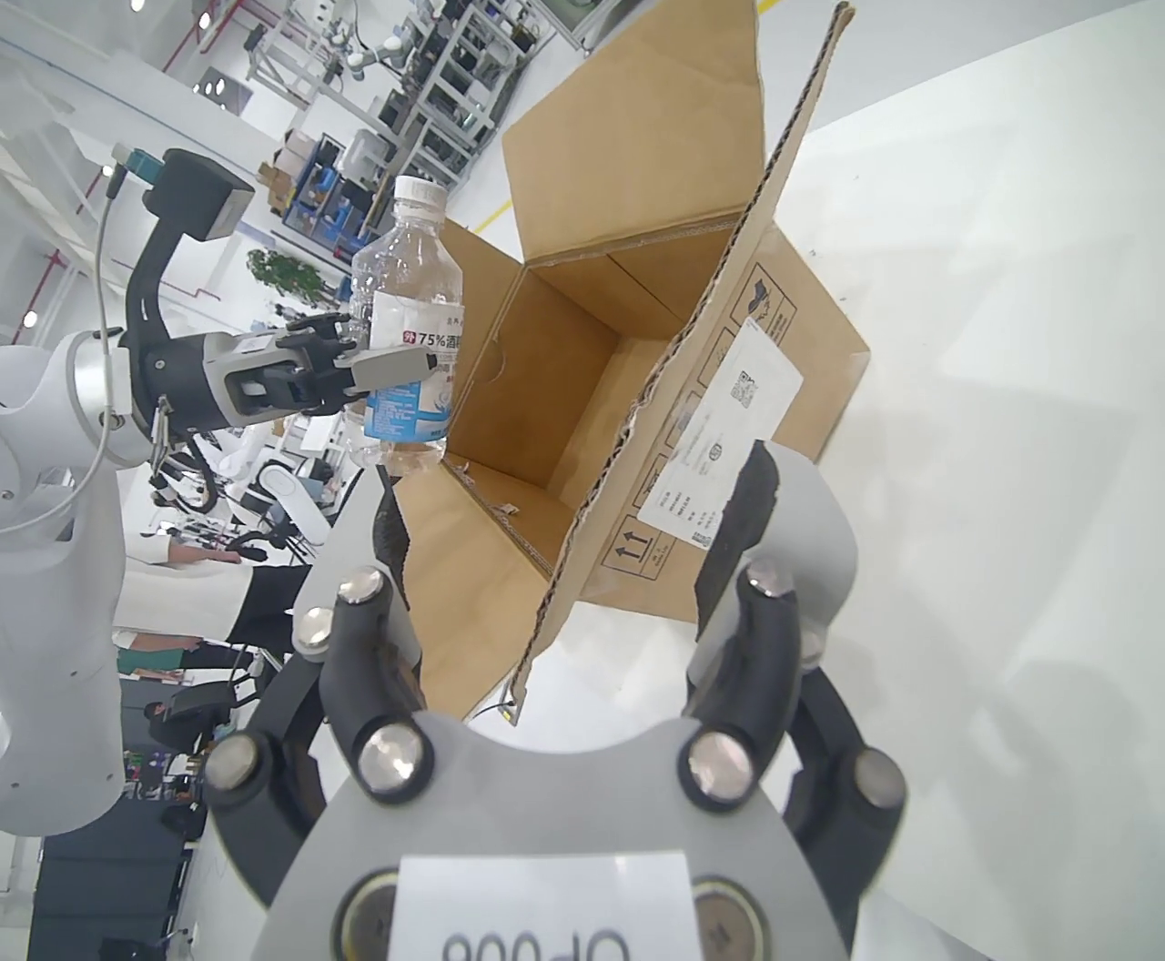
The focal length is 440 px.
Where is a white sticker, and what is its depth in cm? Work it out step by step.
Pixel: (720, 435)
Edges: (670, 534), (777, 346)
Span in the image = √((777 - 670)² + (534 - 346)²) = 216 px
Physical span ≈ 12.0 cm
Depth = focal length · physical span / span in the image = 440 · 12.0 / 216 = 24.4 cm
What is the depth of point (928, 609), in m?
0.236
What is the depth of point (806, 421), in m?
0.278
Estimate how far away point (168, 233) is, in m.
0.215
